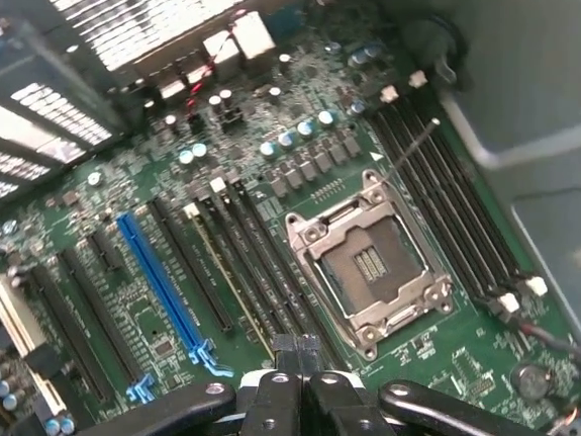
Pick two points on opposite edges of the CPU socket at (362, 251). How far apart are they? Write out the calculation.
Real size ~ 8.5 cm
Endpoints: (336, 205), (405, 325)
Size in the image = sqrt((405 - 336)**2 + (325 - 205)**2) = 138 px
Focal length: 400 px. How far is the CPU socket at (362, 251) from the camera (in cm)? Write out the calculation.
Depth = focal length * real size / size in the image = 400 * 8.5 / 138 = 24.6 cm
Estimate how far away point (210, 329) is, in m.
0.243
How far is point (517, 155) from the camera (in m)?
0.222
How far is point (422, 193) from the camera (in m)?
0.248
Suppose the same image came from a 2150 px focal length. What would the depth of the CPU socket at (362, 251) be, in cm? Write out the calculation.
Depth = focal length * real size / size in the image = 2150 * 8.5 / 138 = 132.4 cm
